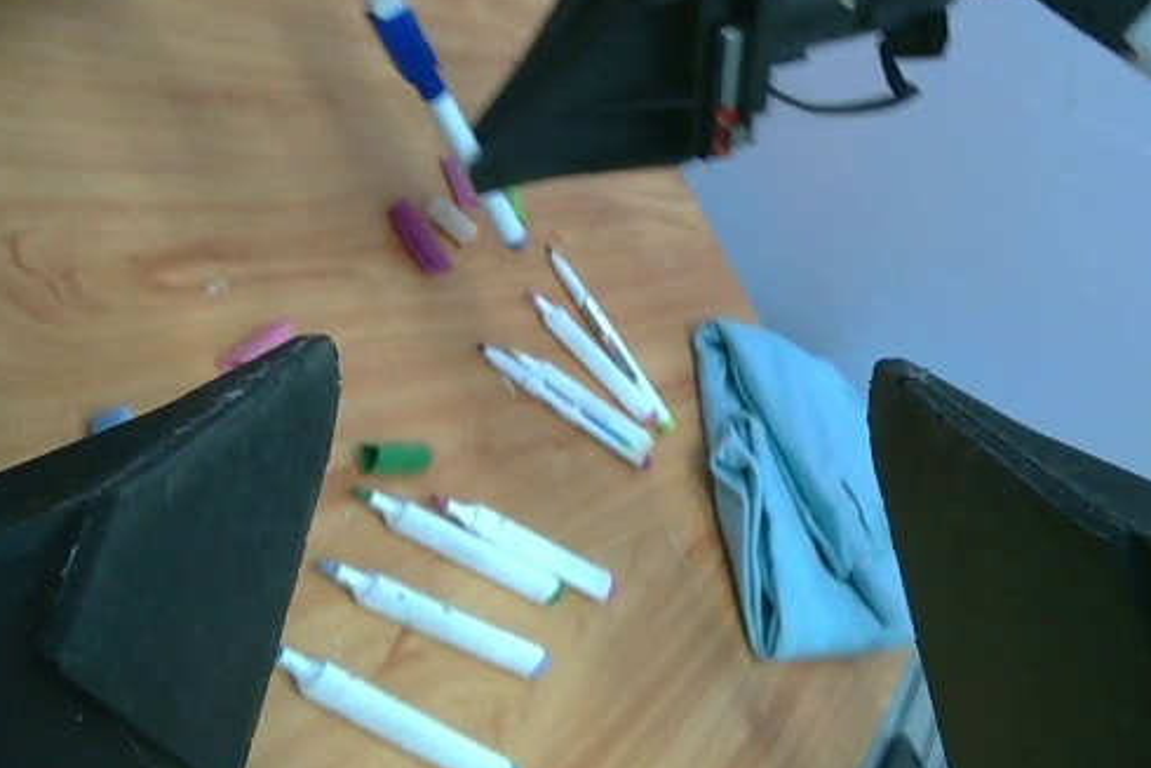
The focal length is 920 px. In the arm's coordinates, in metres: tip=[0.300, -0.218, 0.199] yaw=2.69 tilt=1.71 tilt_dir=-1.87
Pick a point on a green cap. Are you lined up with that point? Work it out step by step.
Green cap: pixel (372, 459)
Going straight down, the gripper lands at: (33, 715)
Error right in the picture ≈ 0.071 m
Error up in the picture ≈ 0.124 m
Picture right, in the arm's axes = (cos(yaw), sin(yaw)) = (cos(2.69), sin(2.69)) = (-0.900, 0.436)
Picture up, in the arm's axes = (-sin(yaw), cos(yaw)) = (-0.436, -0.900)
Move = error right * picture right + error up * picture up = 0.071 * (-0.900, 0.436) + 0.124 * (-0.436, -0.900) = (-0.118, -0.081) m
Target = tip + move = (0.300, -0.218) + (-0.118, -0.081) = (0.182, -0.299) m
Distance to move = sqrt((-0.118)^2 + (-0.081)^2) = 0.143 m
Lined up (within 0.02 m)? 0.143 >= 0.02, so no
